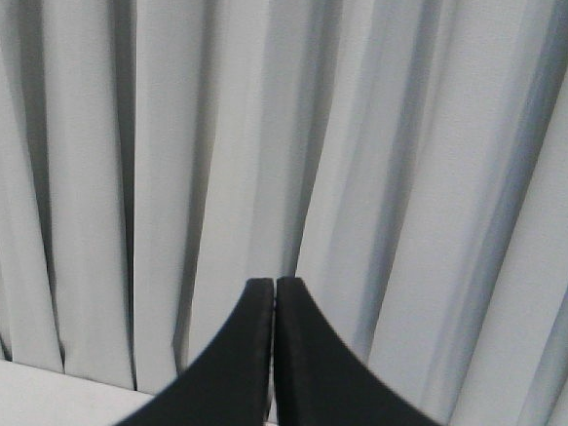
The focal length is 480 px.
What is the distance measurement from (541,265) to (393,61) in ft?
0.909

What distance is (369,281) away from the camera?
0.610m

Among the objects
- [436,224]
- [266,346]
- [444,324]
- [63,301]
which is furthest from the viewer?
[63,301]

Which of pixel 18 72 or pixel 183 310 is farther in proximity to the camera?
pixel 183 310

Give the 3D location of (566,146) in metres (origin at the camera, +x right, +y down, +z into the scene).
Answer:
(0.285, -0.067, 0.494)

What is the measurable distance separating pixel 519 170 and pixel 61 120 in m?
0.541

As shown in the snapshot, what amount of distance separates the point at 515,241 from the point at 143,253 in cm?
44.9

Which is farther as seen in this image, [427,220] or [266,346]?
[427,220]

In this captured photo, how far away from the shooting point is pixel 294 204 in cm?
58.5

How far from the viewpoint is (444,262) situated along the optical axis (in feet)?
1.838

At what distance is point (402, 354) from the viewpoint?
62.2 centimetres

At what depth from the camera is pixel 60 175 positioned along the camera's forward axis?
62.3 cm

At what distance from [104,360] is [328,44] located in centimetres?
55.9

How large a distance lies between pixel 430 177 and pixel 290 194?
0.160 m

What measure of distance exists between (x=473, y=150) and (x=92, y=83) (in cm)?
43.5

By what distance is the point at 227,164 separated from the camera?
56.3 cm

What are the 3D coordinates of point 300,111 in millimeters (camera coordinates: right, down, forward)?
(19, -115, 541)

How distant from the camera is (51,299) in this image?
0.707 meters

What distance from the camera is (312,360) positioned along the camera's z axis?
0.254 feet

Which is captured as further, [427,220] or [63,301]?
[63,301]

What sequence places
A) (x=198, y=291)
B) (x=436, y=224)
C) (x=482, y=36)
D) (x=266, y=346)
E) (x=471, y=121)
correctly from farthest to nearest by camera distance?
(x=198, y=291)
(x=436, y=224)
(x=471, y=121)
(x=482, y=36)
(x=266, y=346)

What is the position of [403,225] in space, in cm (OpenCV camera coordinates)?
(14.0, 1.5, 56.4)

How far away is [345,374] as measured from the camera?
73 millimetres
